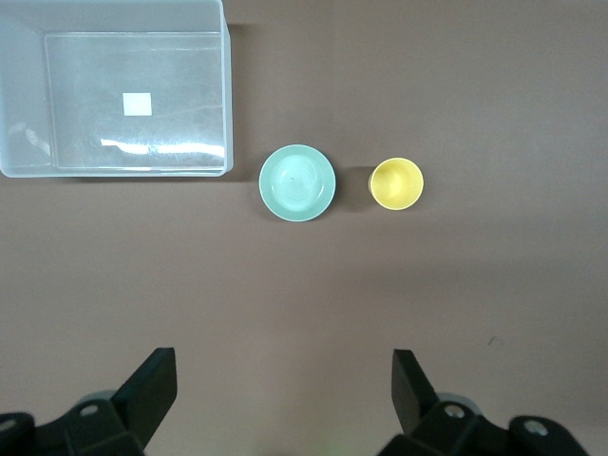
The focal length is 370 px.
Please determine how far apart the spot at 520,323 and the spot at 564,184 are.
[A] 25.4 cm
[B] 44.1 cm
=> A
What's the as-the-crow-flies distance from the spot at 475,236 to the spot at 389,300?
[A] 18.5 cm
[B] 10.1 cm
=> A
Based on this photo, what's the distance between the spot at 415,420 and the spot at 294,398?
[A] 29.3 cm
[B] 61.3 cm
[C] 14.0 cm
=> B
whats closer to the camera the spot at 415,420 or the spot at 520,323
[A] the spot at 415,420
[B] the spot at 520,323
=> A
